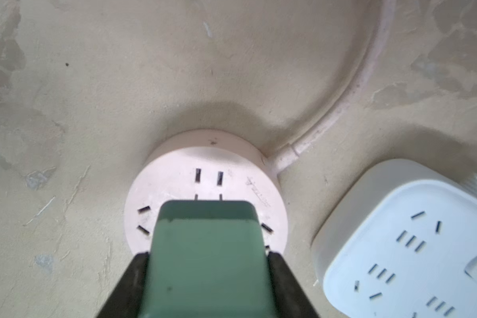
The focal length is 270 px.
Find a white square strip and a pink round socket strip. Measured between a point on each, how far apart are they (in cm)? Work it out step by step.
White square strip: pixel (427, 257), depth ≈ 15.3 cm
Pink round socket strip: pixel (180, 175), depth ≈ 15.4 cm
Gap across the image ≈ 14.8 cm
Depth gap = 15.4 − 15.3 = 0.1 cm
Straight-line distance = √(gap across the image² + depth gap²) = √(14.8² + 0.1²) = 14.8 cm
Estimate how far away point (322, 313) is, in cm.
20.6
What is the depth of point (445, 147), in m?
0.165
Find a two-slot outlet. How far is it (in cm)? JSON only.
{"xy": [208, 177], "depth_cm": 15.2}
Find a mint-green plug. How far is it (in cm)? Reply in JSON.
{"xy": [201, 298], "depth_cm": 7.7}
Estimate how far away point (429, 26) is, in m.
0.148
